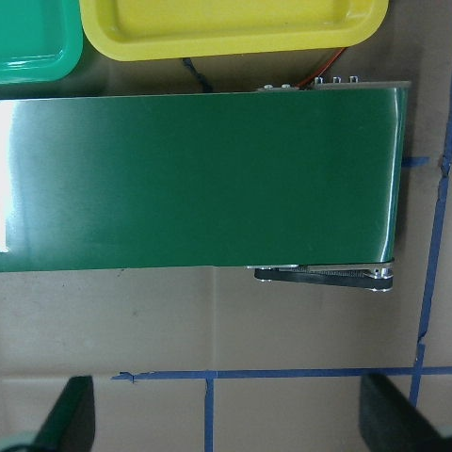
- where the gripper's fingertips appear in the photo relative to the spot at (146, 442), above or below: Above.
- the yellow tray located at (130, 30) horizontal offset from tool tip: 0.070m left.
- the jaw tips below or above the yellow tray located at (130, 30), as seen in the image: Below.
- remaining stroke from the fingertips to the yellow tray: 0.260m.
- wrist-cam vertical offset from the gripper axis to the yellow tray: 0.215m up.
